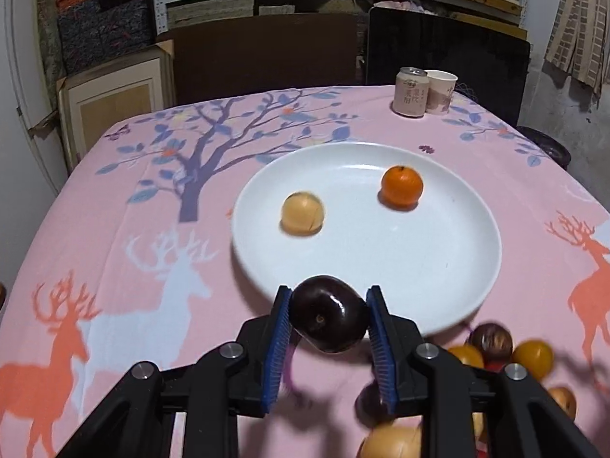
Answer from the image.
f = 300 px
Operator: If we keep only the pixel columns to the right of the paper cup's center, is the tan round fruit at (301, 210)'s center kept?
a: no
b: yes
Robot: a
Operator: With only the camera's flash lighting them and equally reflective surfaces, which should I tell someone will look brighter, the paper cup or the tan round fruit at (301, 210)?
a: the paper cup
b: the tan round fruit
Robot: b
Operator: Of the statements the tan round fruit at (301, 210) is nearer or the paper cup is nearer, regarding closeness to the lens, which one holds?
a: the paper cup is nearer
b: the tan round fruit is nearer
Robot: b
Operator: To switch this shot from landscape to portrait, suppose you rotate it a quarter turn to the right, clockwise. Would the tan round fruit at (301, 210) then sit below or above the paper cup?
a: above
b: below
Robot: a
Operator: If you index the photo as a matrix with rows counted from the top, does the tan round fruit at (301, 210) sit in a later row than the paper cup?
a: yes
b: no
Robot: a
